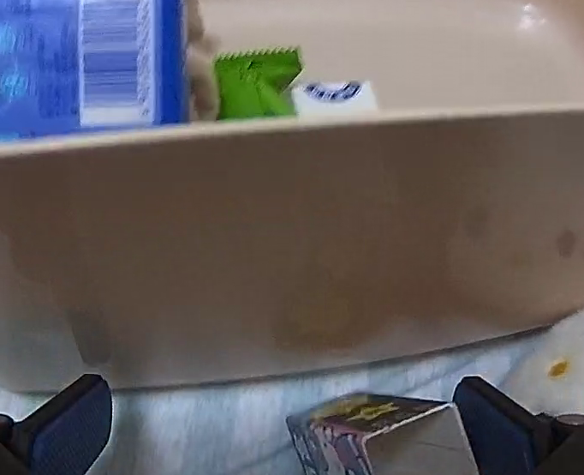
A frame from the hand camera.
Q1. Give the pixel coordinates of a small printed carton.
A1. (x=390, y=468)

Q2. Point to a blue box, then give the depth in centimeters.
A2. (x=65, y=57), 15.3cm

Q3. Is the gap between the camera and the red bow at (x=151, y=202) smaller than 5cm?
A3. not in this picture

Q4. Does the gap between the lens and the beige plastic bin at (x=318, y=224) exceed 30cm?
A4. no

